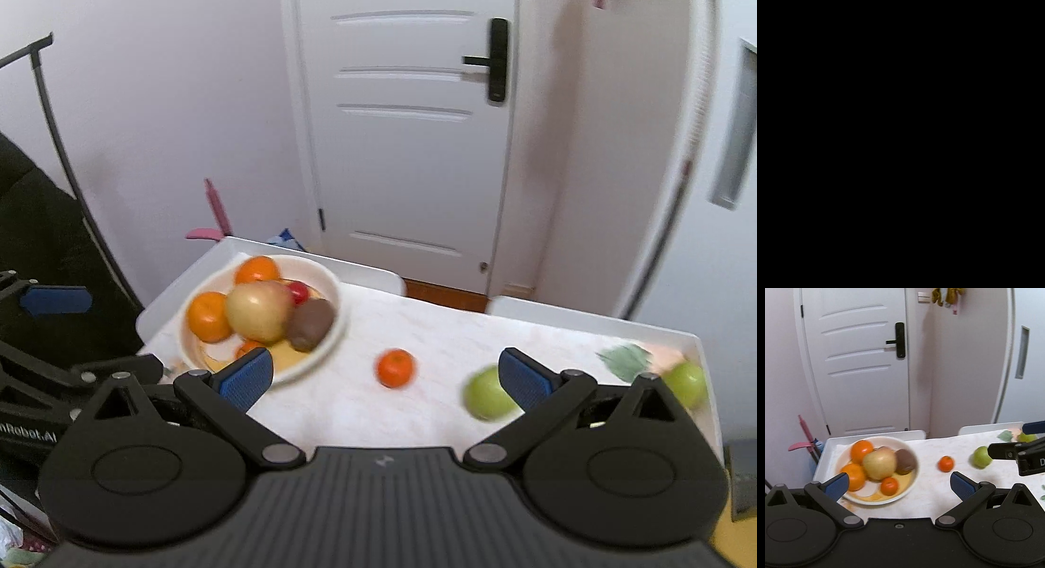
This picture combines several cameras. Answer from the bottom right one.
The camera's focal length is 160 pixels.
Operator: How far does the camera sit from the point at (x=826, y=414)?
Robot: 1301 mm
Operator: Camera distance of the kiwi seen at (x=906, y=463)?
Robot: 339 mm
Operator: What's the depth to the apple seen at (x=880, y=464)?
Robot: 301 mm
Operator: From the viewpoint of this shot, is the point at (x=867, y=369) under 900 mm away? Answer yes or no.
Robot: no
